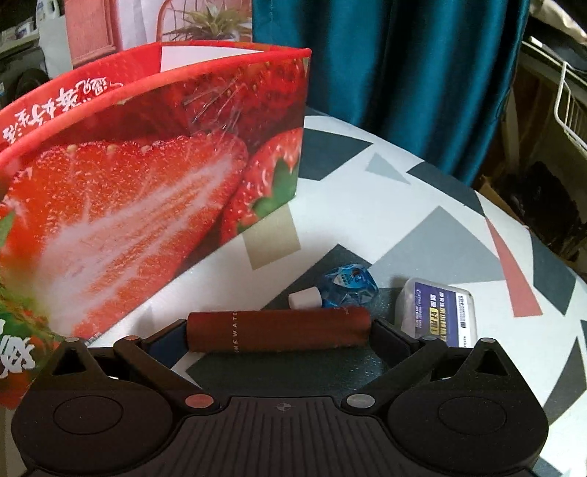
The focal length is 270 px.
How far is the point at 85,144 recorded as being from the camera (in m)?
0.08

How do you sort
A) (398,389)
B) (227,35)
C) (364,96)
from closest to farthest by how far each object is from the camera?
(398,389)
(364,96)
(227,35)

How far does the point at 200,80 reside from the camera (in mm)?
107

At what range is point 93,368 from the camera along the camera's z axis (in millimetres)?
61

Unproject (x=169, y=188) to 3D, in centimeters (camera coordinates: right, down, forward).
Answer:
(-5.9, -3.6, 13.4)

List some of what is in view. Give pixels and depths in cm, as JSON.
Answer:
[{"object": "box", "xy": [128, 205], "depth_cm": 12.0}, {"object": "blue label", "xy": [440, 312], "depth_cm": 14.5}, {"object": "dark red tube", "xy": [278, 328], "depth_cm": 12.0}, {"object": "teal curtain", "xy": [385, 73], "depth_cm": 33.2}, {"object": "white cap", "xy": [305, 298], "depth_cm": 16.5}]

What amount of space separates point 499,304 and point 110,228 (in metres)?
0.29

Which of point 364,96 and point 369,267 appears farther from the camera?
point 364,96

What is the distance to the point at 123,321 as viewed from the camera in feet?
0.53

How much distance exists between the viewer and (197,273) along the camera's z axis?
190 millimetres

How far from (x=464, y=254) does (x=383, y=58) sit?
0.31 meters

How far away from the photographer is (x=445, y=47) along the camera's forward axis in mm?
239

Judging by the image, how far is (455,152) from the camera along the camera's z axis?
0.42 metres

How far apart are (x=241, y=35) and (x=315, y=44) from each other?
2.048 feet

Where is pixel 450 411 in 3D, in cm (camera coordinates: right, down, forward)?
(3.9, 3.5, 4.7)

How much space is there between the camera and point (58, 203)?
88mm

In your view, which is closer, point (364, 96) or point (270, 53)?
point (270, 53)

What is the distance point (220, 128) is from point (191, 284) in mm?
105
